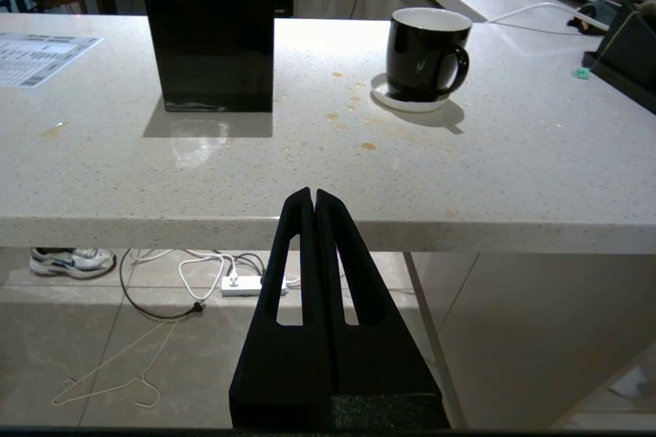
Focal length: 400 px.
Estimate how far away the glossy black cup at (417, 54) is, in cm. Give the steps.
True size ≈ 9.3 cm
Endpoints: (388, 52), (468, 58)
Size in pixels = √((468 − 388)² + (58 − 52)²) = 80 px
Distance from the camera = focal length × true size ÷ size in pixels = 400 × 9.3 ÷ 80 = 46.5 cm
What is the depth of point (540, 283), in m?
0.699
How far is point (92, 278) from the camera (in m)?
1.379
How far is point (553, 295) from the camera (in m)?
0.669
